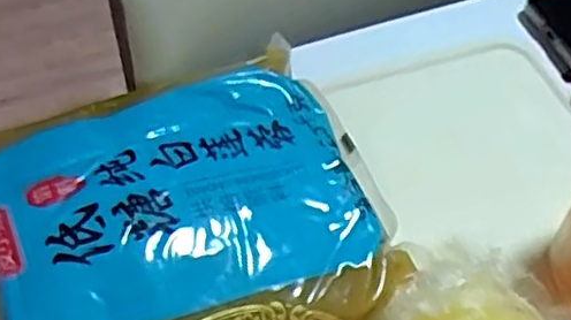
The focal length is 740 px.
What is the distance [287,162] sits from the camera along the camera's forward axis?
0.438 meters

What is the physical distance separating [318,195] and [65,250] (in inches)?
5.73

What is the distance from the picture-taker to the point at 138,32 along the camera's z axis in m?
0.508

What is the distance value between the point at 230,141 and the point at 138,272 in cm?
10.1

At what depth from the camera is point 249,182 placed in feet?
1.376

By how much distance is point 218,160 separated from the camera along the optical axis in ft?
1.392

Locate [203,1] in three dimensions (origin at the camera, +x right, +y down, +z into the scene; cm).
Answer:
(-6.3, -11.8, 56.6)

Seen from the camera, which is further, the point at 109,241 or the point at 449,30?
the point at 449,30

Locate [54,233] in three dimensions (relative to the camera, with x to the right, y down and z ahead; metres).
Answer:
(-0.123, 0.038, 0.379)

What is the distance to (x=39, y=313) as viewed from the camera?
1.173 ft

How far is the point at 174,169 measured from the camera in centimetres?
41.2

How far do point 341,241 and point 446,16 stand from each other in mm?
262

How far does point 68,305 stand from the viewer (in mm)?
360

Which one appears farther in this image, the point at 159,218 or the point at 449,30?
the point at 449,30

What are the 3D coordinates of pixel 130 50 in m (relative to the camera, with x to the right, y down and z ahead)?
(-0.106, -0.075, 0.503)

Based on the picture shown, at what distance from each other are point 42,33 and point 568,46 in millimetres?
1197

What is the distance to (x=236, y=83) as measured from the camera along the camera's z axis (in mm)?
466

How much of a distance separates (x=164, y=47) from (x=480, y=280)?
27.8 cm

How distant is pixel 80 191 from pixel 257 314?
11.8 centimetres

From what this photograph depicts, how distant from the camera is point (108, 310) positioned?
0.362 metres
